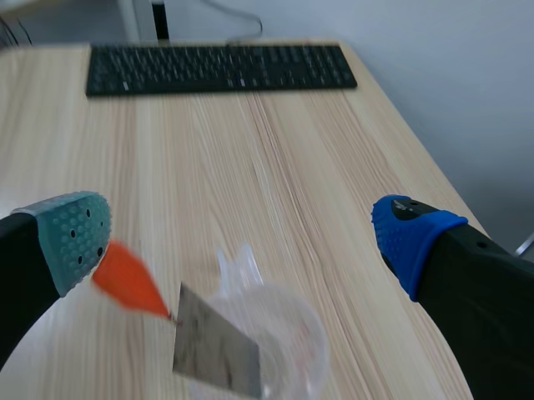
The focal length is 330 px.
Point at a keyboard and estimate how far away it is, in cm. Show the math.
Pixel: (121, 70)
Opposite edges: (89, 71), (347, 64)
Size in pixels = sqrt((347 - 89)**2 + (71 - 64)**2) = 258 px
Actual size ~ 40.7 cm
Depth = focal length * actual size / size in pixels = 330 * 40.7 / 258 = 52.1 cm
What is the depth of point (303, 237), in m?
0.362
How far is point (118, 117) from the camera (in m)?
0.442
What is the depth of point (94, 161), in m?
0.394
